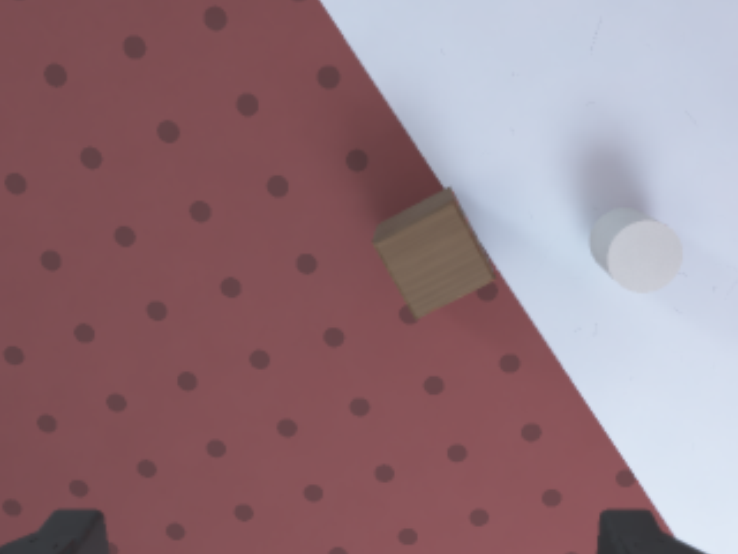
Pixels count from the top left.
What is the true 3D distance from the spot at 586,532 to the block near 432,252? Answer in a sentence.
The distance is about 17.2 cm.
Checking: how far is the cap near 635,250 from my camera right now? Answer in a sentence.
I'd estimate 24.5 cm.
Distance of the spot at 365,123 from the lens? Tell me briefly.
26.9 cm or so.
